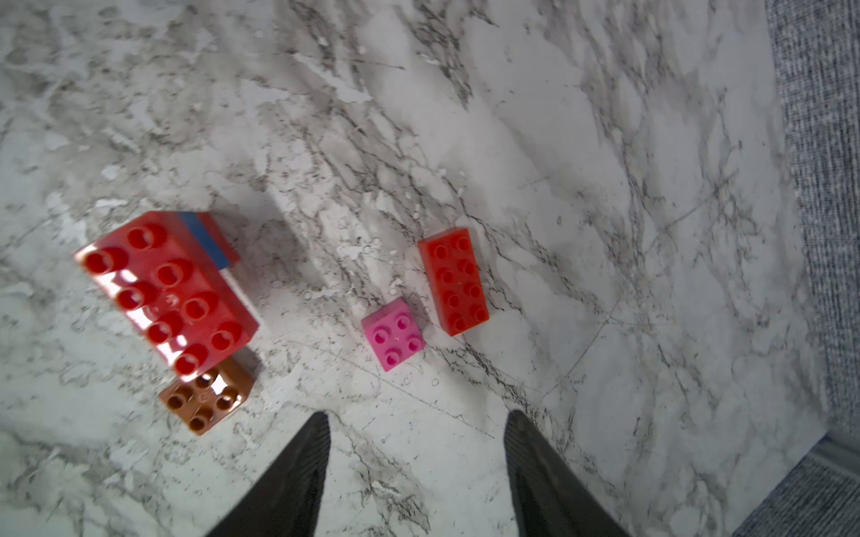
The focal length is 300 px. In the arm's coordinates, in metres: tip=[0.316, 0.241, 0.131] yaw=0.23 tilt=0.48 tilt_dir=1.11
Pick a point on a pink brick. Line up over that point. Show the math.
Pink brick: at (392, 335)
Going straight down, the gripper lands at: (371, 330)
Offset right in the picture ≈ 0.013 m
Offset up in the picture ≈ -0.004 m
Picture right, in the arm's axes = (cos(yaw), sin(yaw)) = (cos(0.23), sin(0.23)) = (0.974, 0.228)
Picture up, in the arm's axes = (-sin(yaw), cos(yaw)) = (-0.228, 0.974)
Move = offset right × picture right + offset up × picture up = 0.013 × (0.974, 0.228) + (-0.004) × (-0.228, 0.974) = (0.014, -0.001) m
Target = tip + move = (0.316, 0.241) + (0.014, -0.001) = (0.330, 0.240) m
Distance to move = √(0.014² + (-0.001)²) = 0.014 m
Lined up before the move (within 0.02 m)? 0.014 < 0.02, so yes
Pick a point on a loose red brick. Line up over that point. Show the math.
Loose red brick: at (454, 281)
Going straight down, the gripper lands at: (371, 330)
Offset right in the picture ≈ 0.055 m
Offset up in the picture ≈ 0.028 m
Picture right, in the arm's axes = (cos(yaw), sin(yaw)) = (cos(0.23), sin(0.23)) = (0.974, 0.228)
Picture up, in the arm's axes = (-sin(yaw), cos(yaw)) = (-0.228, 0.974)
Move = offset right × picture right + offset up × picture up = 0.055 × (0.974, 0.228) + 0.028 × (-0.228, 0.974) = (0.047, 0.040) m
Target = tip + move = (0.316, 0.241) + (0.047, 0.040) = (0.363, 0.281) m
Distance to move = √(0.047² + 0.040²) = 0.062 m
Lined up before the move (within 0.02 m)? 0.062 ≥ 0.02, so no
